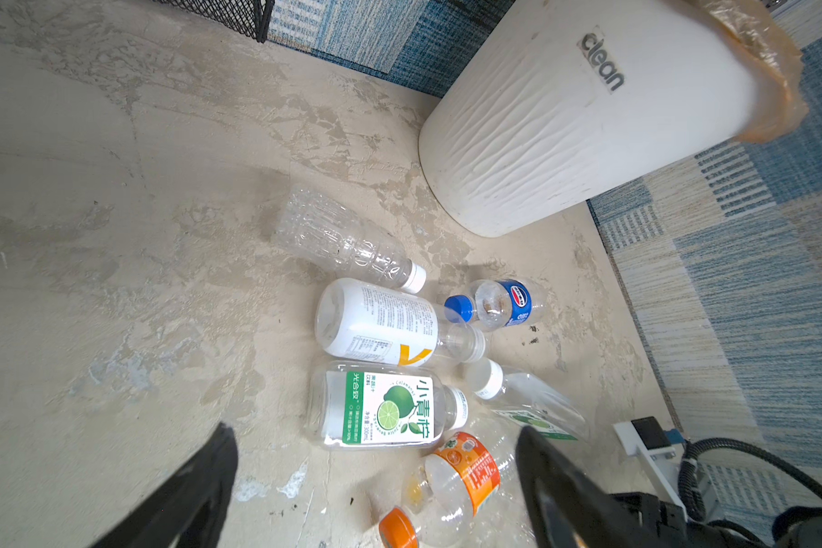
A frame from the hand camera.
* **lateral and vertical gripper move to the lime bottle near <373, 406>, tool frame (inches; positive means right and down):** (-0.2, 5.2)
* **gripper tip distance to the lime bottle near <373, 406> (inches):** 7.1
